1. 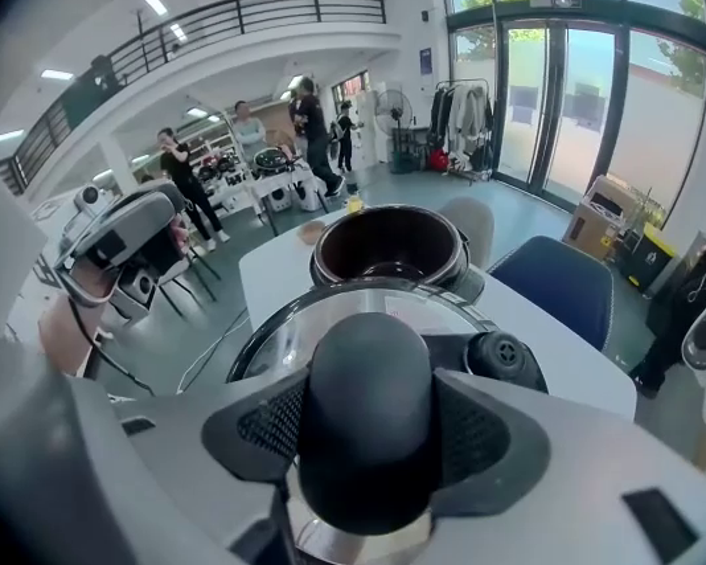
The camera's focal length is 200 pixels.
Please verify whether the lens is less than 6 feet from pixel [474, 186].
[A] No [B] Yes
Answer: A
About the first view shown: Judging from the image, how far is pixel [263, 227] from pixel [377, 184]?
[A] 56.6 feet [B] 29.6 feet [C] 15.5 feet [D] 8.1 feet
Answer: D
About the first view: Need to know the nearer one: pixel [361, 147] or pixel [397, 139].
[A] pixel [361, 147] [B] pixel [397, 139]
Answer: B
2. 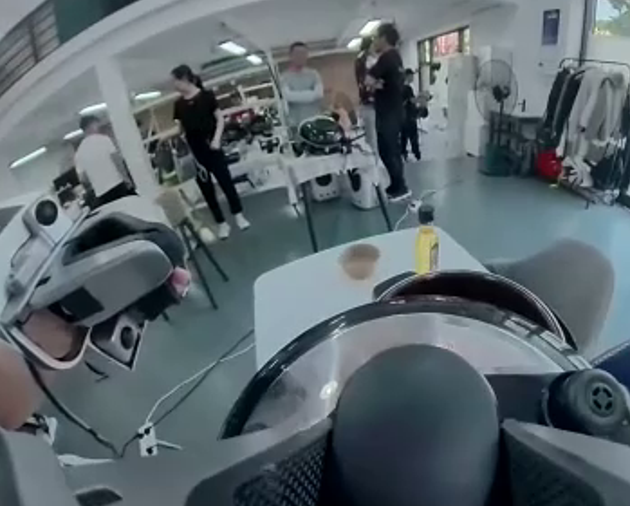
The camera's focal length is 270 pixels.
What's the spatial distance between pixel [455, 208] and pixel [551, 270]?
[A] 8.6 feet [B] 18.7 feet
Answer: A
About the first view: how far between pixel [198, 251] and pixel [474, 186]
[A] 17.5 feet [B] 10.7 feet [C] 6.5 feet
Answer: A
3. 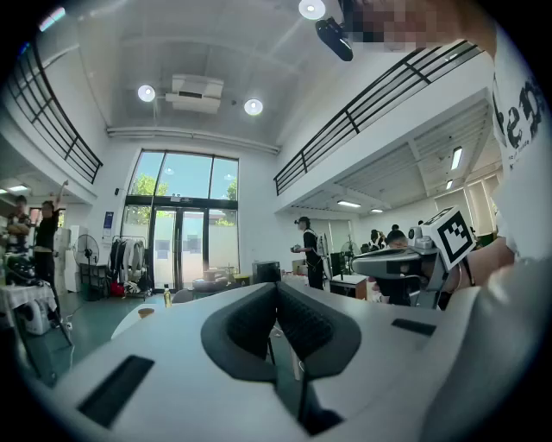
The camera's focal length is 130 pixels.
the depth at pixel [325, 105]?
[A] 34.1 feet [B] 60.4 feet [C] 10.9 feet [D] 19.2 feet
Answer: C
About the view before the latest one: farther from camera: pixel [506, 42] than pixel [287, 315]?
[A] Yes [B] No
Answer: A
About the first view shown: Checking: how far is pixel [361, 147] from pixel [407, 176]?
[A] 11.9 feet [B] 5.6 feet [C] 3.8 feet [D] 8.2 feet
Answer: D
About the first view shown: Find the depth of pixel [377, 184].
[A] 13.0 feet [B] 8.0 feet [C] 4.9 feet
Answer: A
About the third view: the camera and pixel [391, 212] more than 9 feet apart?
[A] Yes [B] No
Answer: A
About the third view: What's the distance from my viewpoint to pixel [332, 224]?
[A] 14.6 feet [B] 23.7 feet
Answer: B
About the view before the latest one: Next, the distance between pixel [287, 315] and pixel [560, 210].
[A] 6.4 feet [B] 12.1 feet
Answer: B
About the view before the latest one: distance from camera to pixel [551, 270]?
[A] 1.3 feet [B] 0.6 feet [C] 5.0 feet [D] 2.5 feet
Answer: D
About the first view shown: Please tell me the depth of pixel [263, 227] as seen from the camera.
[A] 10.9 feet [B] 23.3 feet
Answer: A
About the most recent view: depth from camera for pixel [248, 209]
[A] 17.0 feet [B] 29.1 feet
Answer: A
